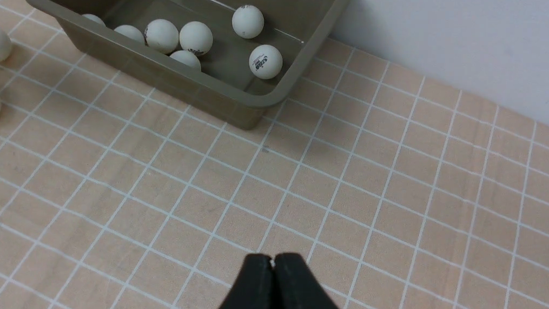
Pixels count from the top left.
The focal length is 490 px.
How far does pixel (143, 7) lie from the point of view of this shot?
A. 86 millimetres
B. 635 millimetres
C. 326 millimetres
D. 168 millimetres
B.
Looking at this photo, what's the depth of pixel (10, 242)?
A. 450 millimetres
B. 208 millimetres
A.
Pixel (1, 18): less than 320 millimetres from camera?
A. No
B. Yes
A.
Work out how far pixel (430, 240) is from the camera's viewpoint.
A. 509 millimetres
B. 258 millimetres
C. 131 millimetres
A.
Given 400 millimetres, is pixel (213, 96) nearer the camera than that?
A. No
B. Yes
A.
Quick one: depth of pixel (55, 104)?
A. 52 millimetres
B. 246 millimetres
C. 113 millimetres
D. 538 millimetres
D.
